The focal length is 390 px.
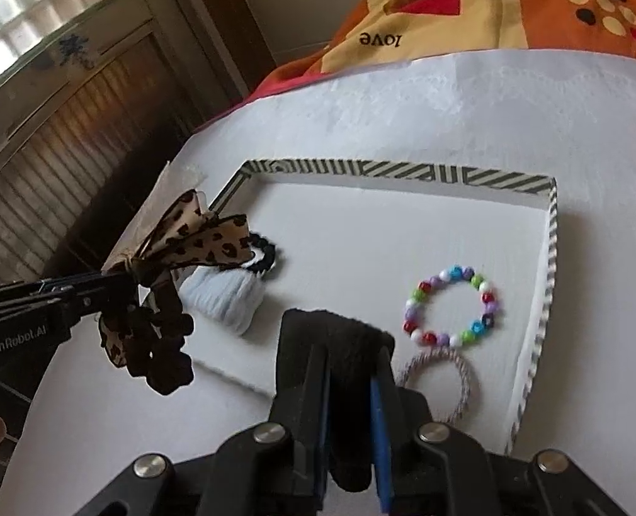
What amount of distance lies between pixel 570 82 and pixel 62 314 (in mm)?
450

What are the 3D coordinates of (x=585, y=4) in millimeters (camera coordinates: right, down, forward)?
(331, -324, 317)

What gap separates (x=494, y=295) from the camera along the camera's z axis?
0.26 m

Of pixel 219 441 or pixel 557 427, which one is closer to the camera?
pixel 557 427

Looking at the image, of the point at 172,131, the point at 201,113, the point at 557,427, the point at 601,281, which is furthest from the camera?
the point at 201,113

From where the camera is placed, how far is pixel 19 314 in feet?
0.38

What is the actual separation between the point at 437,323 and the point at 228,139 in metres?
0.38

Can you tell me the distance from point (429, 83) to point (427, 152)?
0.09 metres

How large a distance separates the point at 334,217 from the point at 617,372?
0.925 ft

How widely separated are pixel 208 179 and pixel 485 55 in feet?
1.25

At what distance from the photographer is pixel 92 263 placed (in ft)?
1.85

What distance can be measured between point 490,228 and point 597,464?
20.6cm

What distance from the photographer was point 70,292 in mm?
164

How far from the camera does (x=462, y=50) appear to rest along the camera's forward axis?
14.36 inches

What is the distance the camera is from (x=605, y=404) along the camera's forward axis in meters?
0.18

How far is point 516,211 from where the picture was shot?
0.983ft

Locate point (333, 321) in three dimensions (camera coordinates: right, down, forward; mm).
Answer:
(5, 21, 127)

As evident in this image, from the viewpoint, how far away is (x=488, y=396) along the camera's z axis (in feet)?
0.72

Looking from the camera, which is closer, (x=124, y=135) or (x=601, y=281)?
(x=601, y=281)

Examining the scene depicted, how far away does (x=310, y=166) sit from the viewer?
0.40m

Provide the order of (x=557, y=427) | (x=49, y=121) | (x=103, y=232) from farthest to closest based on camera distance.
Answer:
(x=103, y=232) > (x=49, y=121) > (x=557, y=427)

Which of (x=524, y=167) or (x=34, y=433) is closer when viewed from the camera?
(x=524, y=167)

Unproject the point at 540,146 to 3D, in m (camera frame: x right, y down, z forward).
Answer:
(0.209, -0.106, 0.310)
